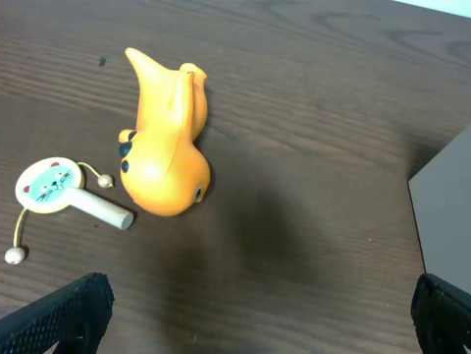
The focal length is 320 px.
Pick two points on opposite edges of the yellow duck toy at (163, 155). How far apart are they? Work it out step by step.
Physical size ~ 12.7 cm
Endpoints: (160, 65), (166, 216)
Apparent size = sqrt((166 - 160)**2 + (216 - 65)**2) = 151 px
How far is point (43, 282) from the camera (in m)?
0.231
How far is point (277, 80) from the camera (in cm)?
37.6
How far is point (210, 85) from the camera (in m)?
0.356
